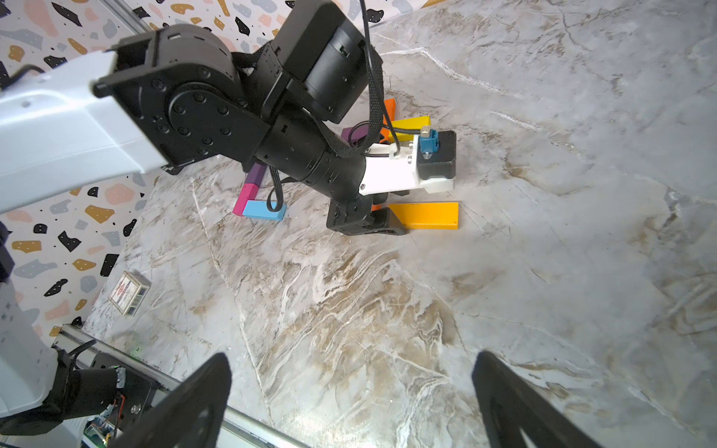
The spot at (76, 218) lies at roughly 60.8 cm from the camera.
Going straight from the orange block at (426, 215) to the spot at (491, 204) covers 7.8 cm.
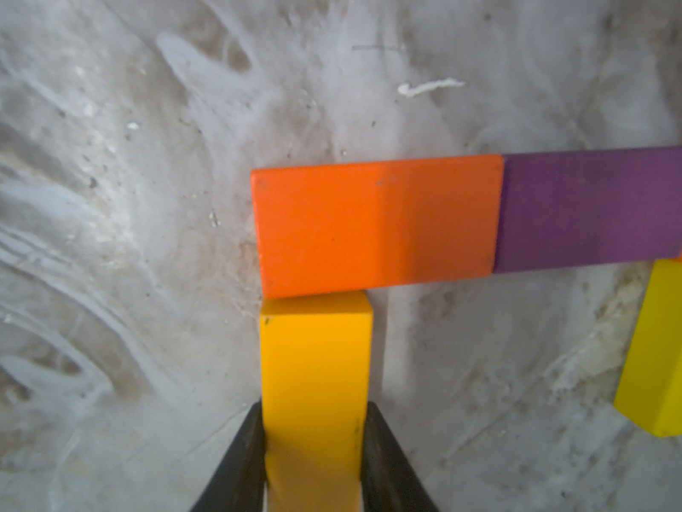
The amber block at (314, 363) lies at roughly 7.6 cm from the camera.
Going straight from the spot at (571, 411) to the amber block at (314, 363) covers 11.1 cm.
